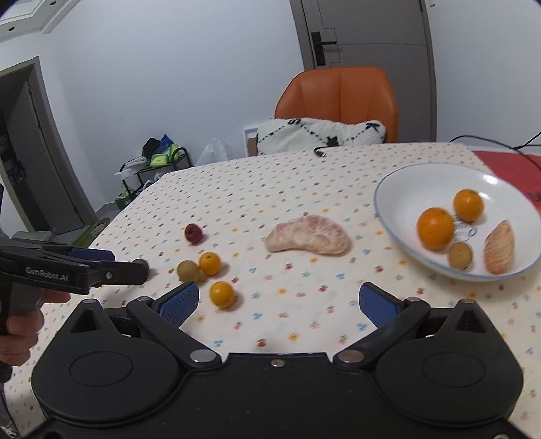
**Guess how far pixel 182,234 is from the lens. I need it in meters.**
approx. 0.343 meters

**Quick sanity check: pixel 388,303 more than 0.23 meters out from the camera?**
no

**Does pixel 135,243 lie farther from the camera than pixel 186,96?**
no

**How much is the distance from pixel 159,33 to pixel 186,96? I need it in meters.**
approx. 0.588 meters

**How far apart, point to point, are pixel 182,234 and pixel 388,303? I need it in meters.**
approx. 0.307 meters

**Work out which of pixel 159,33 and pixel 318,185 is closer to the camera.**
pixel 318,185

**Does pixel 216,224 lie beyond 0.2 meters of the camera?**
yes

